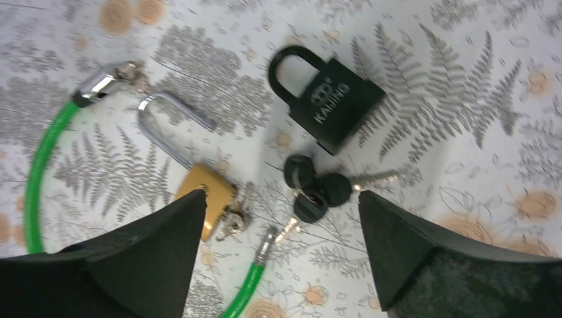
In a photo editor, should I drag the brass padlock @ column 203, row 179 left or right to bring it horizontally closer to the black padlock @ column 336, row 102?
right
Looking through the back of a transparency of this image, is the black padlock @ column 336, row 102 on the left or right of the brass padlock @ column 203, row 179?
left
